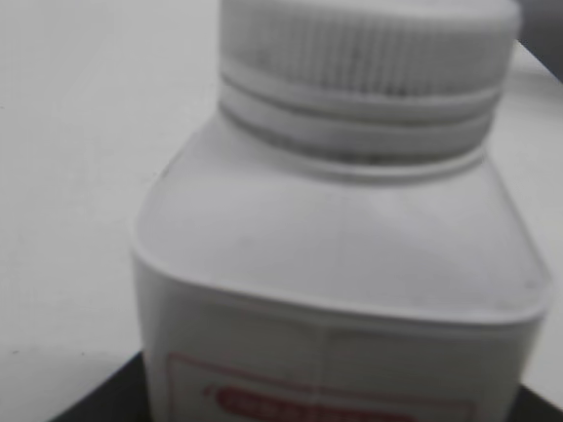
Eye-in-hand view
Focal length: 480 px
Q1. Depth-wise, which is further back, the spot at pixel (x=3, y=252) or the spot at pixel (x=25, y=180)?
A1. That would be the spot at pixel (x=25, y=180).

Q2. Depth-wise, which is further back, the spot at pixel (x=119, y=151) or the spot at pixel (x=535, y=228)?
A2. That would be the spot at pixel (x=119, y=151).

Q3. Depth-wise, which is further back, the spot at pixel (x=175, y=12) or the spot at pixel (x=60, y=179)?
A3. That would be the spot at pixel (x=175, y=12).

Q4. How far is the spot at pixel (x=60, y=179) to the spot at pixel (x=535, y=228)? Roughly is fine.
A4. Roughly 235 millimetres.

